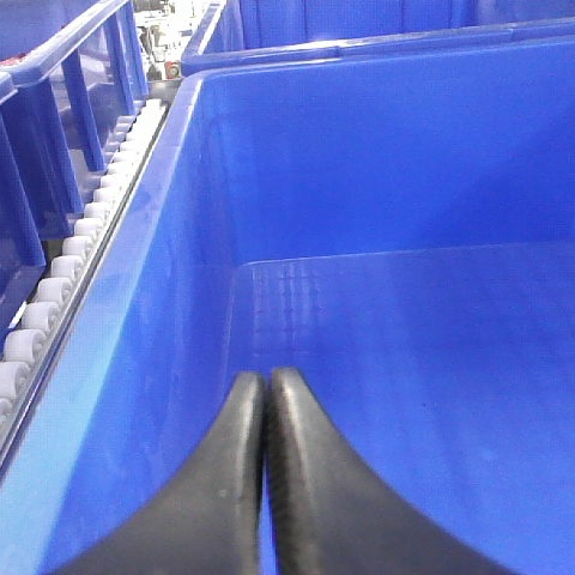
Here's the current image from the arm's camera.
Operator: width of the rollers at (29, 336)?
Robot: approximately 0.026 metres
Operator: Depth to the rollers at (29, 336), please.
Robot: approximately 0.445 metres
